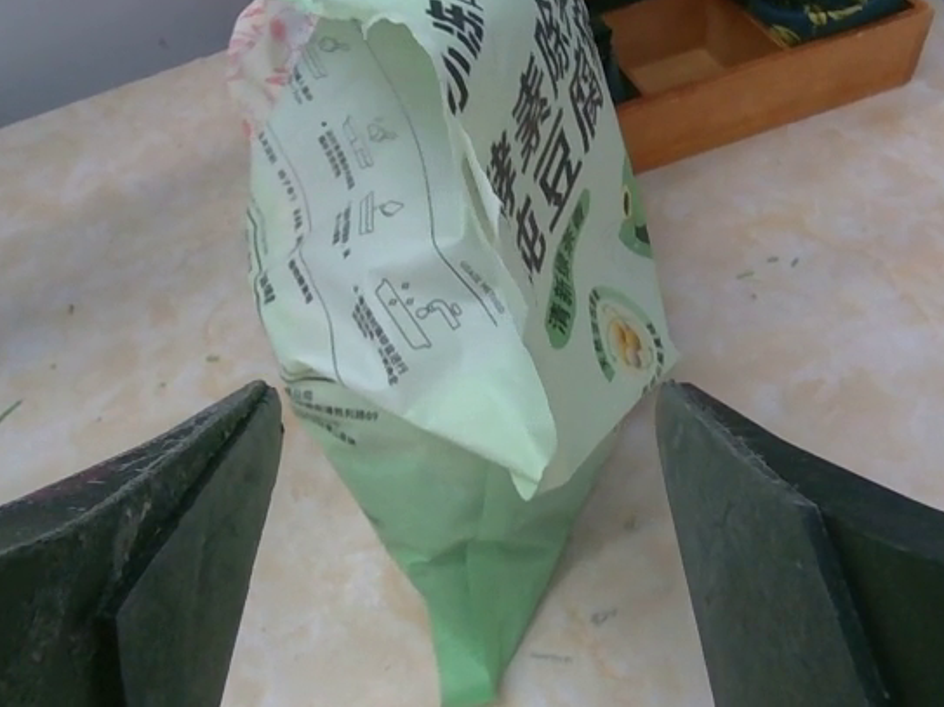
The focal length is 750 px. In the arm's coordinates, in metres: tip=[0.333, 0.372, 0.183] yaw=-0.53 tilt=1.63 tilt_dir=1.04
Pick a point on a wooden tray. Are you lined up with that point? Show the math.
Wooden tray: pixel (725, 82)
Where the gripper would land, going straight down: (527, 669)
Error right in the picture ≈ 0.118 m
Error up in the picture ≈ 0.271 m
Picture right, in the arm's axes = (cos(yaw), sin(yaw)) = (cos(-0.53), sin(-0.53)) = (0.863, -0.506)
Picture up, in the arm's axes = (-sin(yaw), cos(yaw)) = (0.506, 0.863)
Move = error right · picture right + error up · picture up = 0.118 · (0.863, -0.506) + 0.271 · (0.506, 0.863) = (0.239, 0.174) m
Target = tip + move = (0.333, 0.372) + (0.239, 0.174) = (0.572, 0.546) m
Distance to move = √(0.239² + 0.174²) = 0.296 m
Lined up (within 0.02 m)? 0.296 ≥ 0.02, so no
